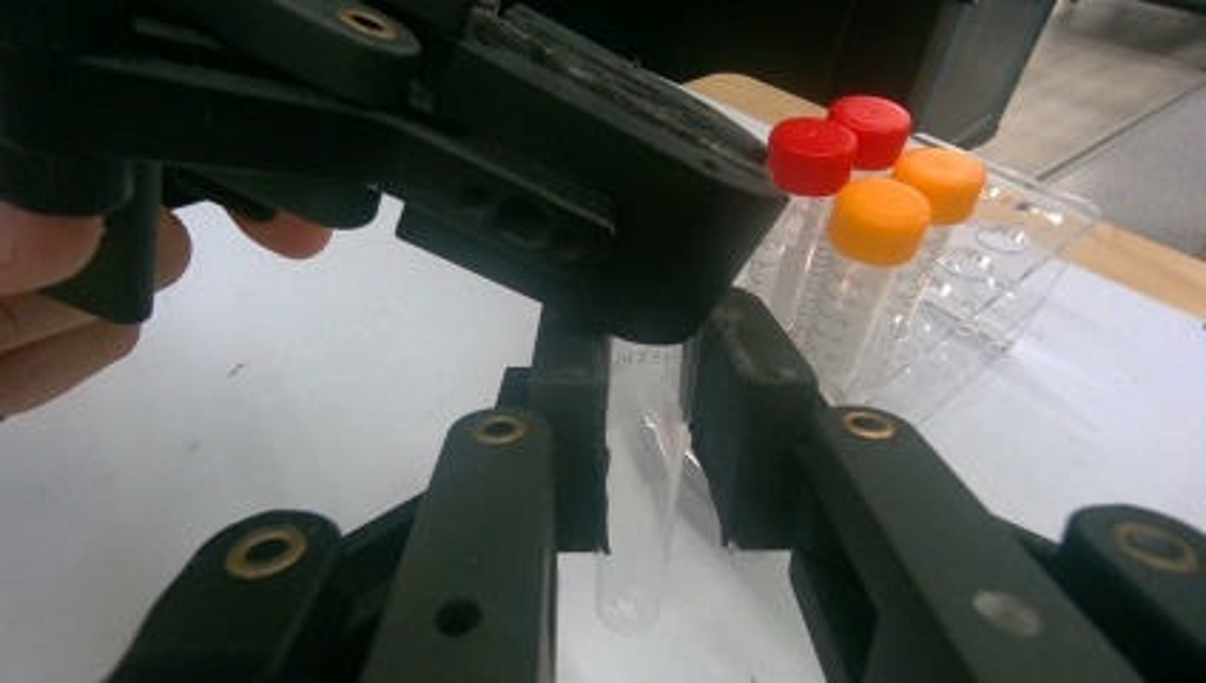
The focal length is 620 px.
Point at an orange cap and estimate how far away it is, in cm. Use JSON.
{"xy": [880, 209], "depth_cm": 13.6}
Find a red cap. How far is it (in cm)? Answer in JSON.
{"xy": [814, 143], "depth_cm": 14.5}
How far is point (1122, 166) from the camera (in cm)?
185.3
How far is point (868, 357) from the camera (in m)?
0.173
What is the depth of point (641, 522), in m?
0.108
